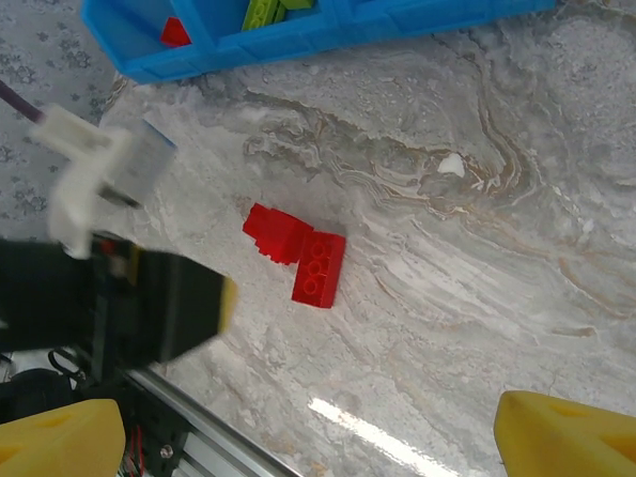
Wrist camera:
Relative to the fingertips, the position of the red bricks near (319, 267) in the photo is higher.
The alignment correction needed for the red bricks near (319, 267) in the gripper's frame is 13mm right and 91mm down.
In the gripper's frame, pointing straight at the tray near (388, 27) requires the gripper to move up.
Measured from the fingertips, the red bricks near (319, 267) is 270mm away.
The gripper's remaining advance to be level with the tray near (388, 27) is 314mm.
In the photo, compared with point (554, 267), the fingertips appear lower.
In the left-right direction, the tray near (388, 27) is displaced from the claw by 69mm right.
